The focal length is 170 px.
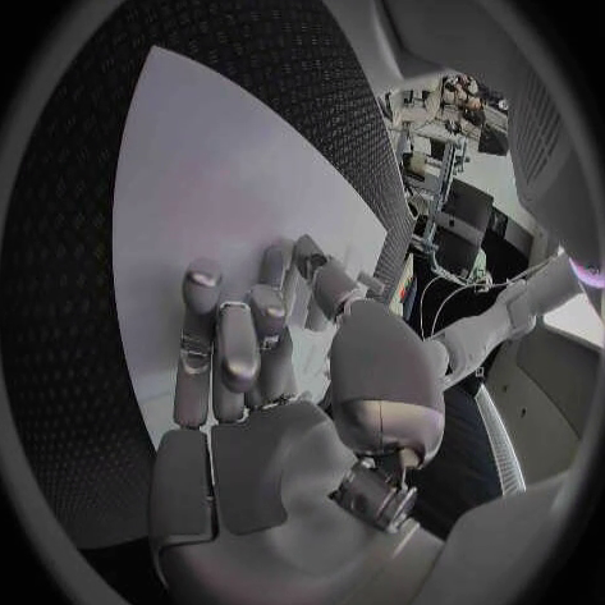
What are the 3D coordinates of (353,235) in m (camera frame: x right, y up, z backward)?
(0.067, 0.069, -0.213)

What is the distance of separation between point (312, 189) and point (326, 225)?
38 mm

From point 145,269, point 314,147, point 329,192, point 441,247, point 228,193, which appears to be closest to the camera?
point 145,269

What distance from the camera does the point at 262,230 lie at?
115 millimetres

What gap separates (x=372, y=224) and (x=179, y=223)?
257 mm

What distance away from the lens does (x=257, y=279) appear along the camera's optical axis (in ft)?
0.423

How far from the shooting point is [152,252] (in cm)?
6.7

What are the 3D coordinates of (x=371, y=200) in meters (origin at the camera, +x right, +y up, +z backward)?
(0.101, 0.119, -0.222)

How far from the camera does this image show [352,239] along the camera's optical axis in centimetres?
21.4

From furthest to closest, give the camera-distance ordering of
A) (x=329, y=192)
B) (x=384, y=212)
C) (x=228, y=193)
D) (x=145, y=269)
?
(x=384, y=212) → (x=329, y=192) → (x=228, y=193) → (x=145, y=269)

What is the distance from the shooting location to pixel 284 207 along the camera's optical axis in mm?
120

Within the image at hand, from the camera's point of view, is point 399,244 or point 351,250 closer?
point 351,250

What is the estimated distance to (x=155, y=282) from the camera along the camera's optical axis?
0.073 meters

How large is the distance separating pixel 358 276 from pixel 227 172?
0.226 meters

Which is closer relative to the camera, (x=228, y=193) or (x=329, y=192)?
(x=228, y=193)

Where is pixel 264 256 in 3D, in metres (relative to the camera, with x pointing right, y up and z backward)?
(-0.028, 0.028, -0.125)

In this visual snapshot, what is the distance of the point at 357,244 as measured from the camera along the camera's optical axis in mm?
232

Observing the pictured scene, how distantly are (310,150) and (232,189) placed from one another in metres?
0.070

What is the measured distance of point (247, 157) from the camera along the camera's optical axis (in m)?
0.086

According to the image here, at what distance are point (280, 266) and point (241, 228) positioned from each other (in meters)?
0.037

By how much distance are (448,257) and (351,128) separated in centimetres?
123.9

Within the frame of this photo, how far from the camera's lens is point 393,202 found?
0.296 m

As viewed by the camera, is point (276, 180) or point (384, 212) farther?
point (384, 212)
